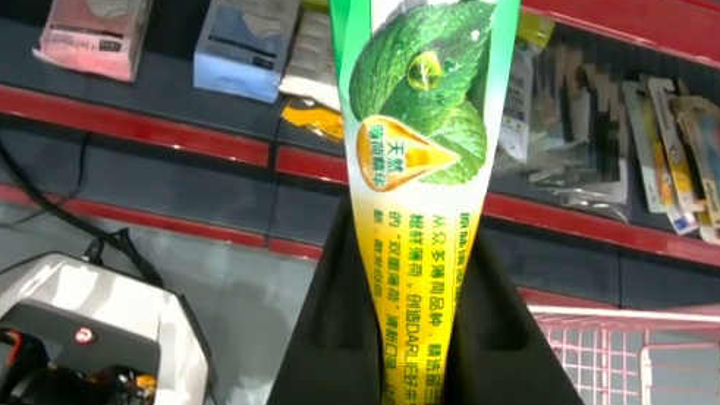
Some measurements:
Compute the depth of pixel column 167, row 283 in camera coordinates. roughly 111.8 cm
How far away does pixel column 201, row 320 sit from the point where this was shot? roughly 111.4 cm
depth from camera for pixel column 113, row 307 roughly 93.1 cm
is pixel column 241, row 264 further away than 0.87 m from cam yes
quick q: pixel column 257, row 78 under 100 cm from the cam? yes
